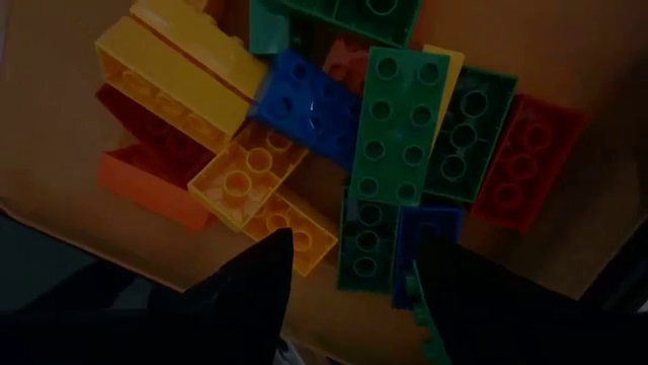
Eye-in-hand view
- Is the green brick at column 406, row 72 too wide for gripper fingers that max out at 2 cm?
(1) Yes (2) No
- 1
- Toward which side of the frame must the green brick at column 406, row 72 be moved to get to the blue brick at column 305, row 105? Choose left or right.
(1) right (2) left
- 2
